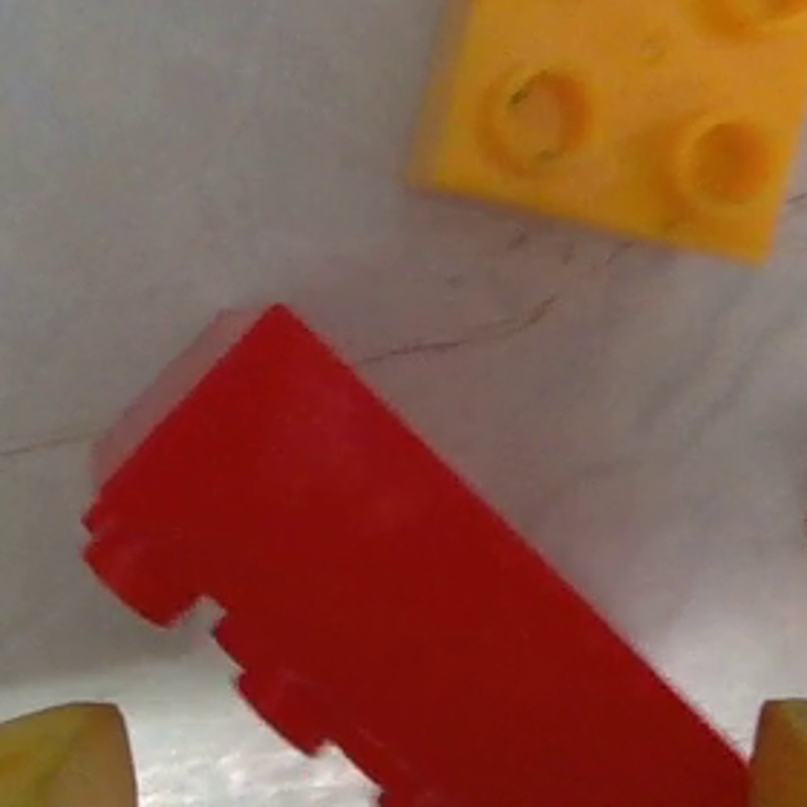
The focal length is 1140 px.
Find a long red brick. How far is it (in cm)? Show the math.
Location: (419, 635)
Edges: (356, 765), (549, 563)
Size in the image = sqrt((549 - 356)**2 + (765 - 563)**2) = 279 px
Actual size ~ 2.2 cm
Depth = focal length * actual size / size in the image = 1140 * 2.2 / 279 = 9.0 cm
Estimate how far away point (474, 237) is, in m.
0.12
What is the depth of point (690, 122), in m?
0.10
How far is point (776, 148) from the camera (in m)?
0.10
